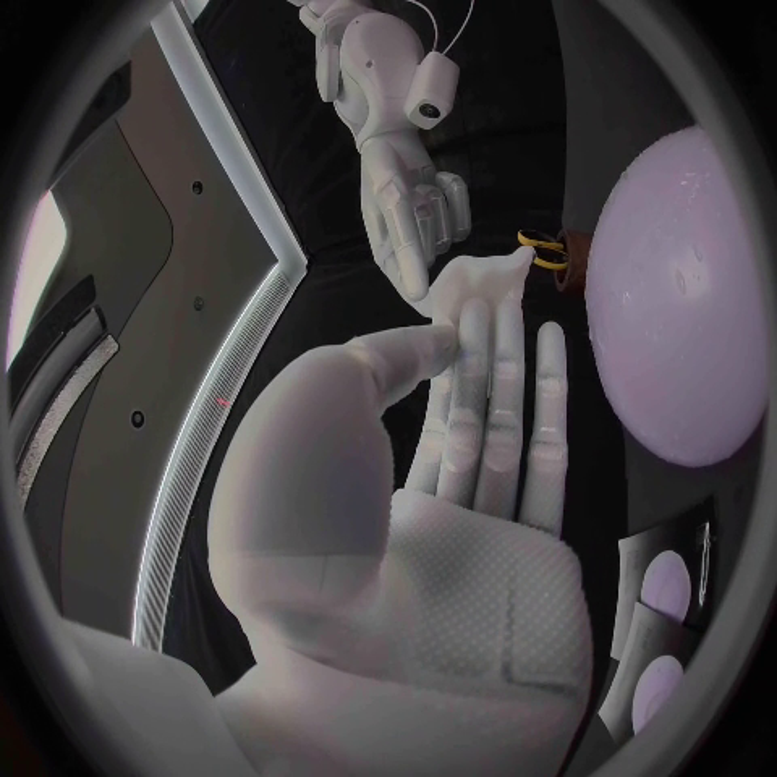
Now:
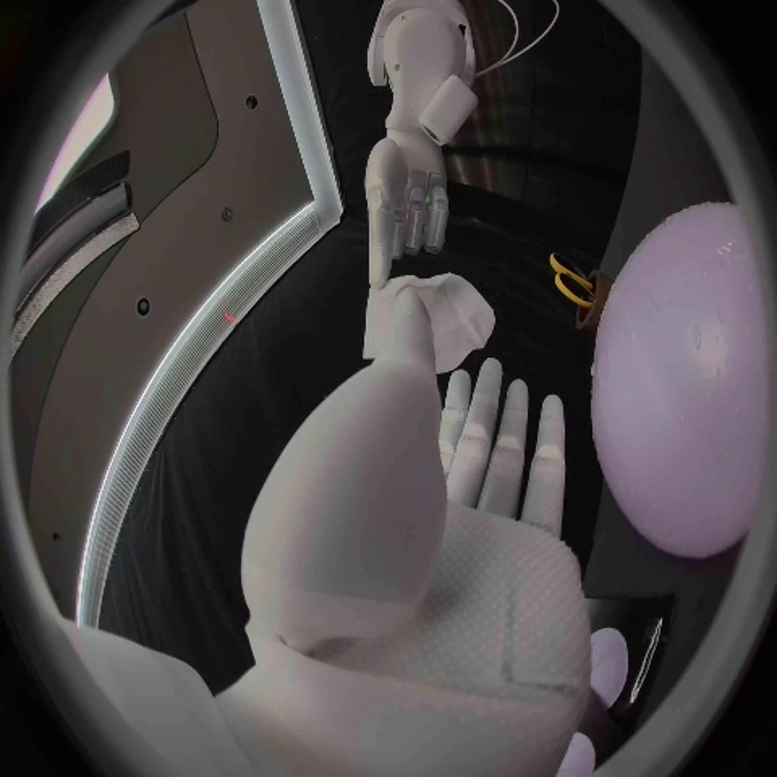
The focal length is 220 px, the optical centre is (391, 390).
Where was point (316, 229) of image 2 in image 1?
[286, 287]
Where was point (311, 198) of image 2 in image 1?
[275, 260]
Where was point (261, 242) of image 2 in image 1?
[237, 318]
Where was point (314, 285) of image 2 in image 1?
[298, 343]
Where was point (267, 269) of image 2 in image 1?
[249, 343]
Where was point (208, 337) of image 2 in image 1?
[206, 428]
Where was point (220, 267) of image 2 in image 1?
[204, 356]
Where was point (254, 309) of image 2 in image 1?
[246, 386]
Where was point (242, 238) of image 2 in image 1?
[217, 322]
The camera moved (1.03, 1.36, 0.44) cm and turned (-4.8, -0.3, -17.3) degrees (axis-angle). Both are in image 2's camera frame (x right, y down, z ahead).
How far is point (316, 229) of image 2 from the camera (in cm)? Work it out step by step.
Match in image 1: (286, 287)
Lens distortion: too large to triangulate
Estimated depth ≈ 122.3 cm
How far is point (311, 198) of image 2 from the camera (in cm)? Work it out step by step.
Match in image 1: (275, 260)
Lens distortion: too large to triangulate
Estimated depth ≈ 114.1 cm
